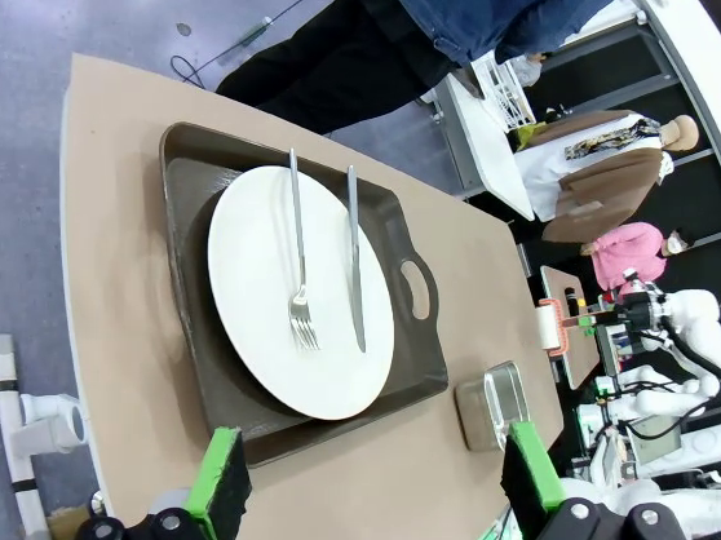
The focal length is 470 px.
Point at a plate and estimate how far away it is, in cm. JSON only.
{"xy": [268, 314], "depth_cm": 40.2}
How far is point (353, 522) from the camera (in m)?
0.431
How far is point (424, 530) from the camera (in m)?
0.524
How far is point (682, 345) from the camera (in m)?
0.886
